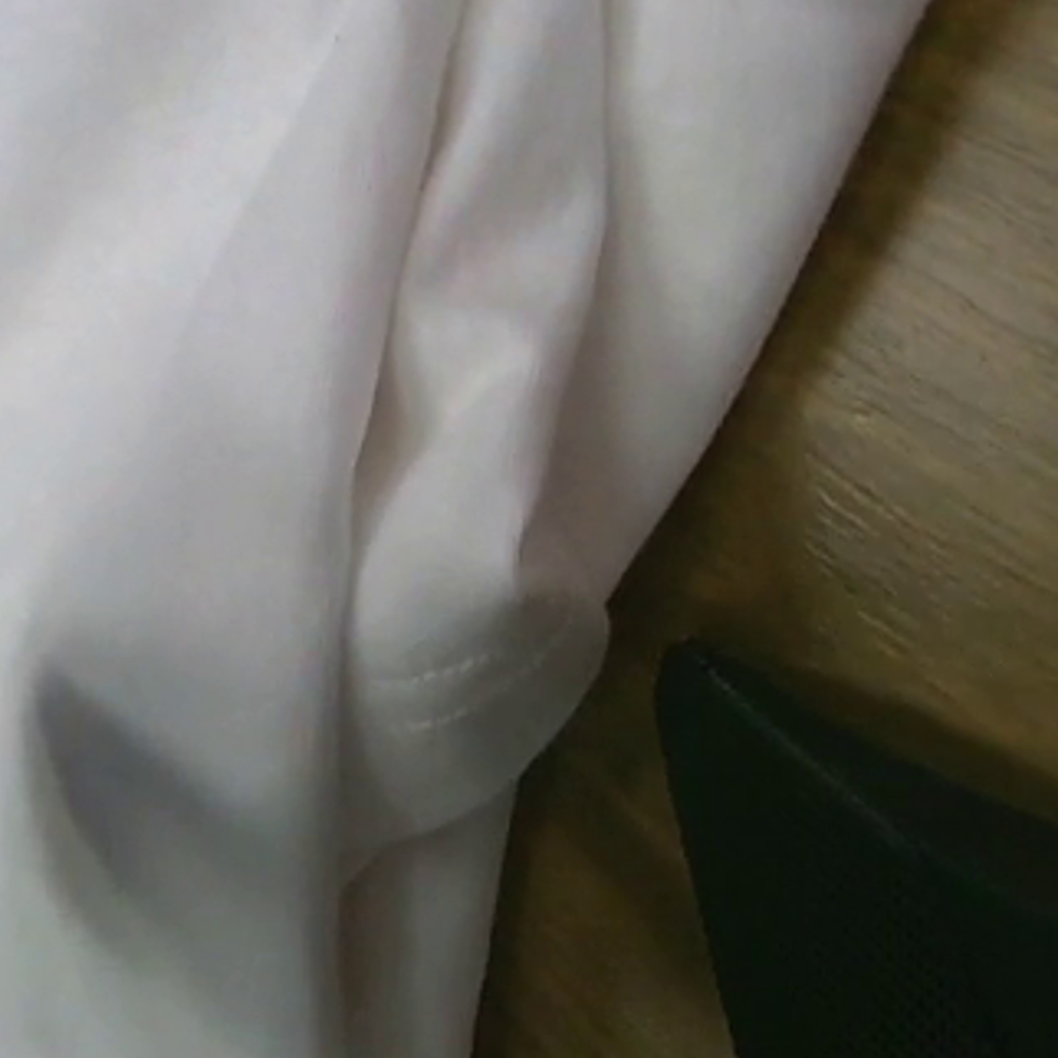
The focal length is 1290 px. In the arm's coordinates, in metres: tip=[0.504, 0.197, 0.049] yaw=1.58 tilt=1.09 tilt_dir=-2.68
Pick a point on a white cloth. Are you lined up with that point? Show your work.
White cloth: pixel (234, 162)
Where the gripper would land, going straight down: (288, 670)
Gap right in the picture ≈ -0.001 m
Gap up in the picture ≈ 0.058 m
Picture right, in the arm's axes = (cos(yaw), sin(yaw)) = (cos(1.58), sin(1.58)) = (-0.009, 1.000)
Picture up, in the arm's axes = (-sin(yaw), cos(yaw)) = (-1.000, -0.009)
Move = gap right · picture right + gap up · picture up = -0.001 · (-0.009, 1.000) + 0.058 · (-1.000, -0.009) = (-0.058, -0.002) m
Target = tip + move = (0.504, 0.197) + (-0.058, -0.002) = (0.446, 0.195) m
Length of the move = √((-0.058)² + (-0.002)²) = 0.058 m
Lined up (within 0.02 m)? 0.058 ≥ 0.02, so no
